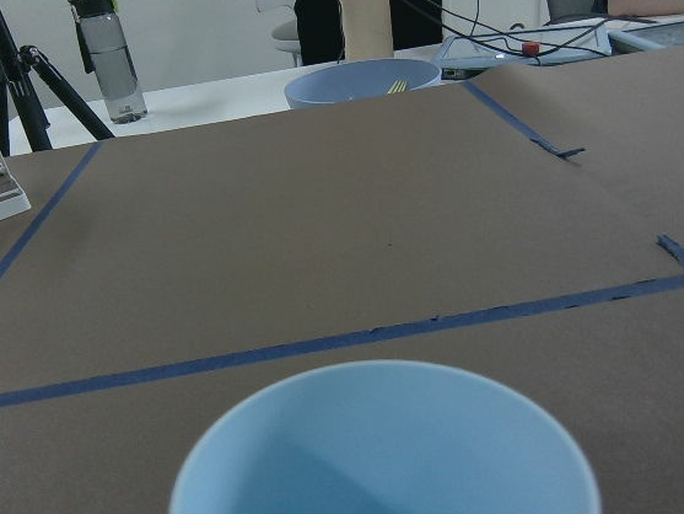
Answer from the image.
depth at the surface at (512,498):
0.134 m
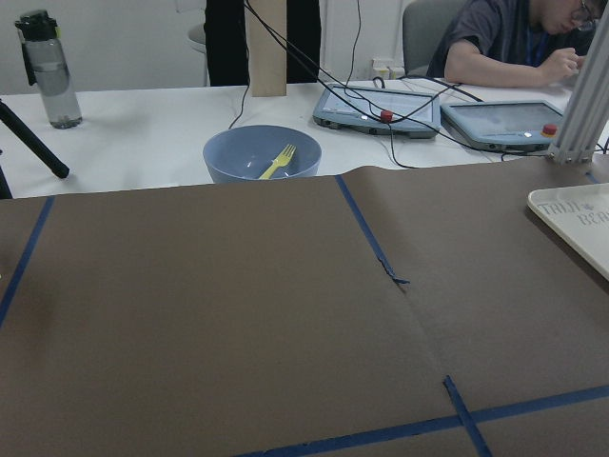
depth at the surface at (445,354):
0.413 m
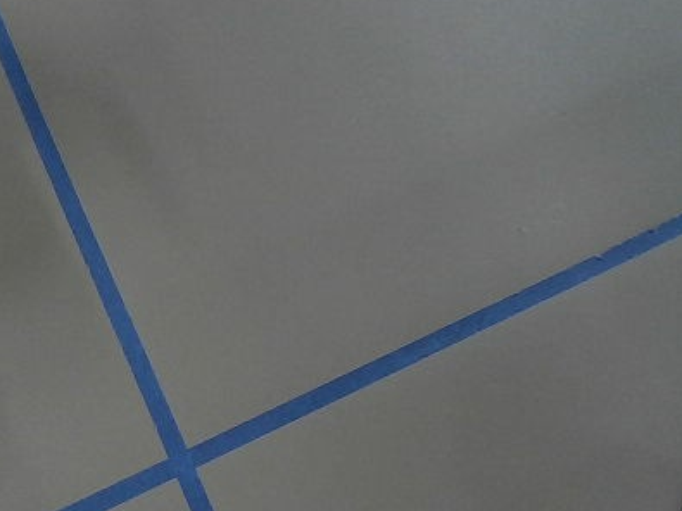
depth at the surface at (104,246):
0.412 m
